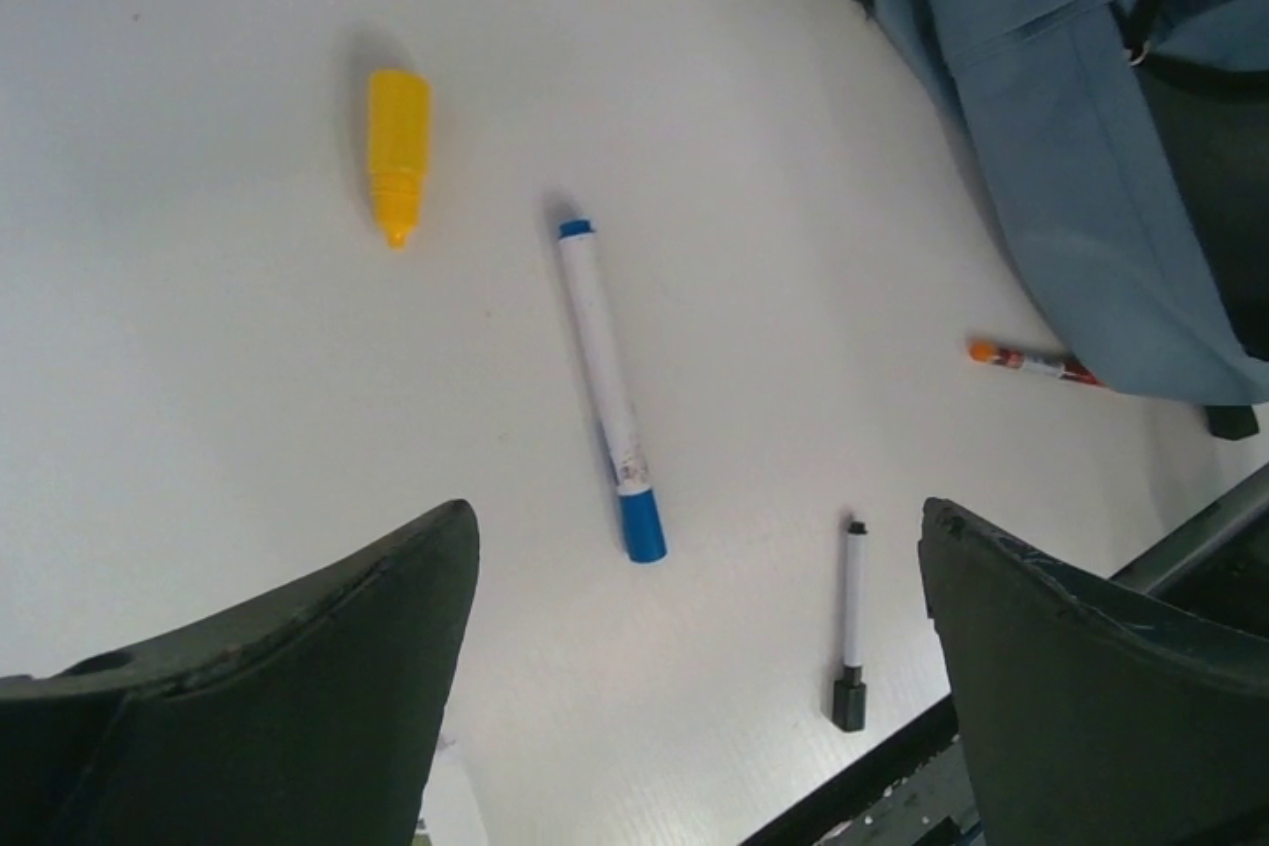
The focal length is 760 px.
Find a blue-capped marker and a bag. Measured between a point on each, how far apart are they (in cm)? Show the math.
Blue-capped marker: pixel (608, 386), depth: about 31.4 cm
Bag: pixel (1084, 228), depth: about 33.7 cm
Gap in the image plane: about 22.2 cm
Depth gap = 33.7 - 31.4 = 2.3 cm
Distance = sqrt(gap in the image plane^2 + depth gap^2) = sqrt(22.2^2 + 2.3^2) = 22.3 cm
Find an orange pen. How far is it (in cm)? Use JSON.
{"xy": [1031, 360], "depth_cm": 40.4}
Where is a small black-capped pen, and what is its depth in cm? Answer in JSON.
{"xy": [850, 621], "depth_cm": 37.7}
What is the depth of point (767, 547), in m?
0.359
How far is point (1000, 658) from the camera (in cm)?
10.9
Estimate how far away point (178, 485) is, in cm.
26.5
